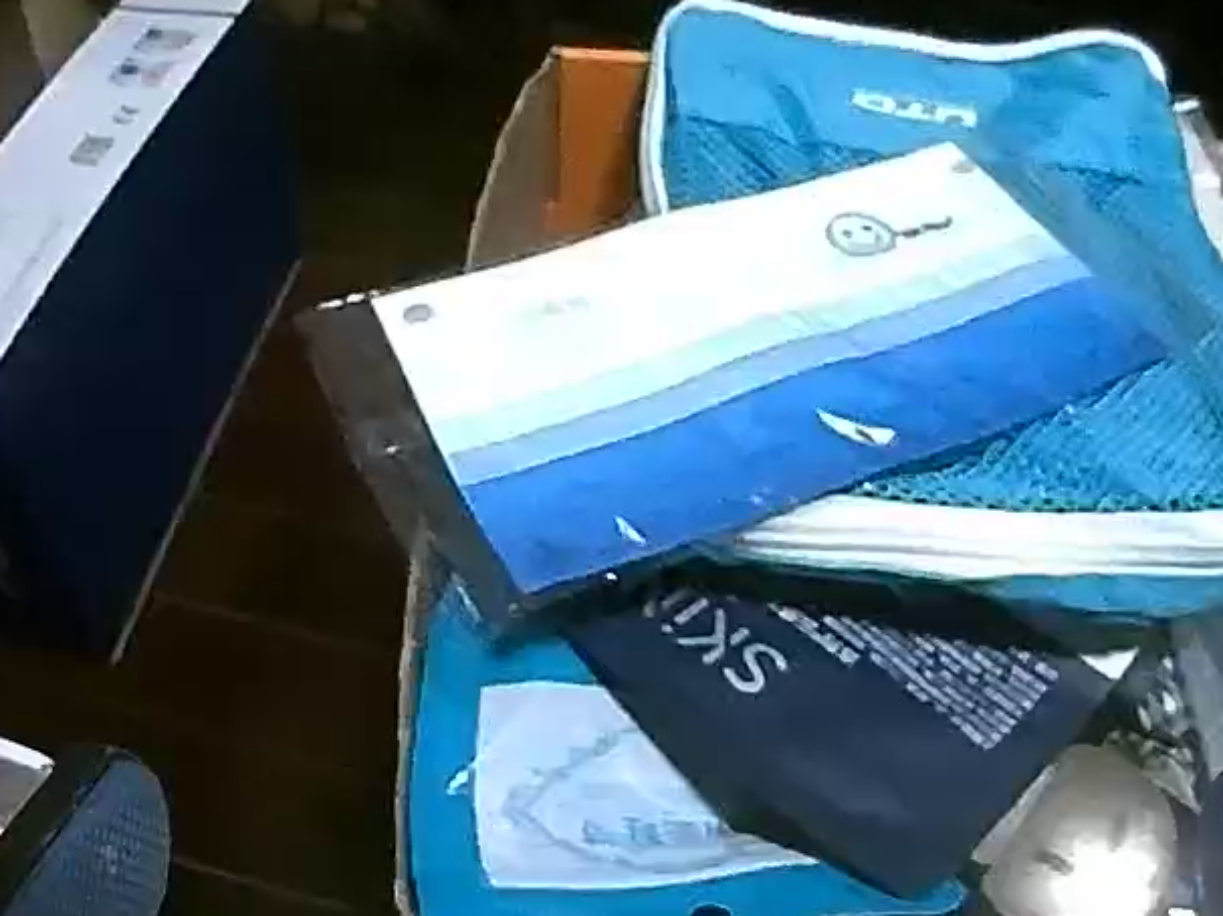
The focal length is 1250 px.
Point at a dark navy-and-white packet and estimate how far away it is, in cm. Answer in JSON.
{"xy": [874, 737], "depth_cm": 24.8}
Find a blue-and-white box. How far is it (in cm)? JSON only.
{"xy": [57, 354], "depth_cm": 65.1}
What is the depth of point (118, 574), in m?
0.767
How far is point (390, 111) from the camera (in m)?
1.204
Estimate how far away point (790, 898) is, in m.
0.218
